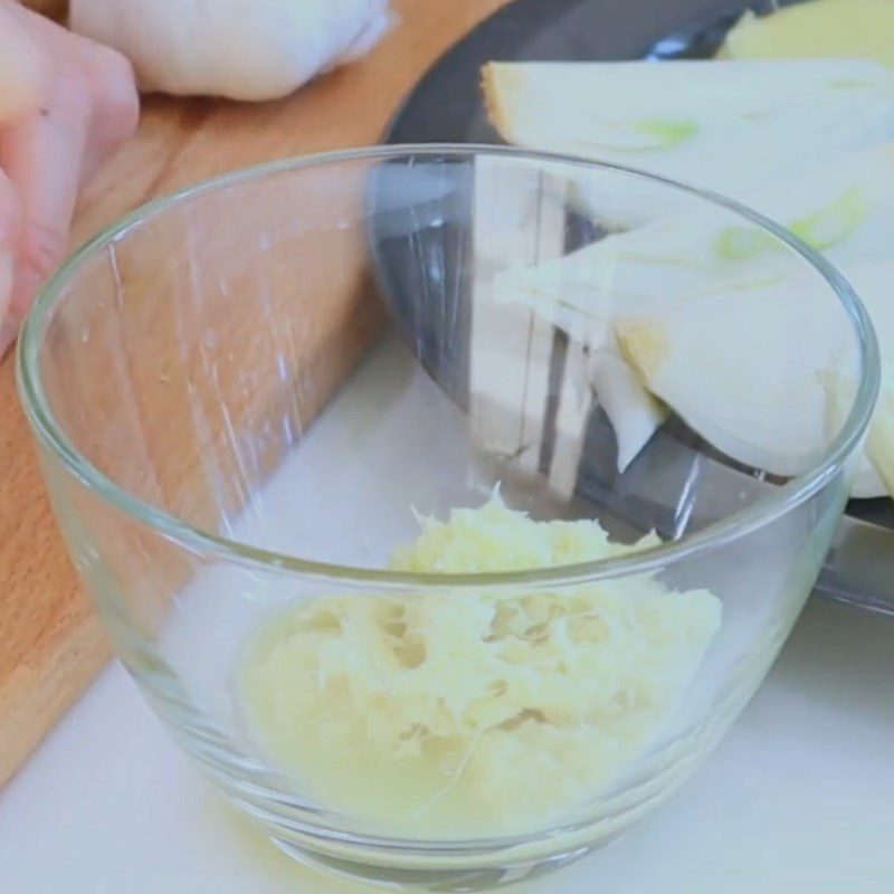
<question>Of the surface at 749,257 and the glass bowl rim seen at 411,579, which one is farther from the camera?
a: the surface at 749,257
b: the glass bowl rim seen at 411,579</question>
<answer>a</answer>
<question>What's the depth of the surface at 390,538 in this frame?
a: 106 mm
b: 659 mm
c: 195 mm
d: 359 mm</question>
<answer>d</answer>
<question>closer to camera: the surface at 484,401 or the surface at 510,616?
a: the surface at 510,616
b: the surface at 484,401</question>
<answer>a</answer>
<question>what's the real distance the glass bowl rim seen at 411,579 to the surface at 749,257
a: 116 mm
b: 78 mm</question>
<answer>a</answer>
